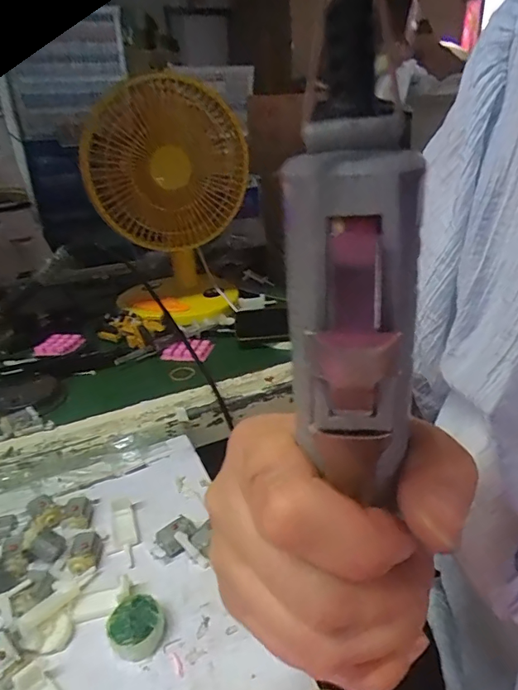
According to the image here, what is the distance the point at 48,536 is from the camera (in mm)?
343

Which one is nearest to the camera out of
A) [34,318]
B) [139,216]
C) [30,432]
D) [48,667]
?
[48,667]

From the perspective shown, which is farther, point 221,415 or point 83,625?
point 221,415

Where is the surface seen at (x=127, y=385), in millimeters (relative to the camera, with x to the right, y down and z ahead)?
(-163, 50, 587)

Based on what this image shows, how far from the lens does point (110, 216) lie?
63.7cm

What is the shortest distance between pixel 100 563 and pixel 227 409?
201 millimetres

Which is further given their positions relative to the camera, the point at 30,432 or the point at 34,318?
the point at 34,318

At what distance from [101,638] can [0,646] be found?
0.184 feet

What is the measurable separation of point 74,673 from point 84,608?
3.8 centimetres

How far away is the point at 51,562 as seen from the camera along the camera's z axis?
0.338m

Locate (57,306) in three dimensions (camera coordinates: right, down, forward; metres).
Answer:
(-0.321, -0.061, 0.751)

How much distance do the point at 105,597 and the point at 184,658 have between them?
7.0 centimetres

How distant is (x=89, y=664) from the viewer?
281 mm

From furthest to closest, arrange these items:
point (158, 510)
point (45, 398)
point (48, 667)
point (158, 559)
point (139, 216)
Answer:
1. point (139, 216)
2. point (45, 398)
3. point (158, 510)
4. point (158, 559)
5. point (48, 667)

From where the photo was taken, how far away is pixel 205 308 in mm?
720

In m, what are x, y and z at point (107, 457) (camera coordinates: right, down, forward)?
(-0.142, 0.105, 0.443)

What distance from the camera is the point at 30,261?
100.6cm

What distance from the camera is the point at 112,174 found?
603 millimetres

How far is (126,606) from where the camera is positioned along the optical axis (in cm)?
29.5

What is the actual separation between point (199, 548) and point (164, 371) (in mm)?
297

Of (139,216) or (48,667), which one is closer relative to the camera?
(48,667)

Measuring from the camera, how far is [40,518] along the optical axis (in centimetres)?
36.9

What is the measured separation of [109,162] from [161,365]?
26.2 cm
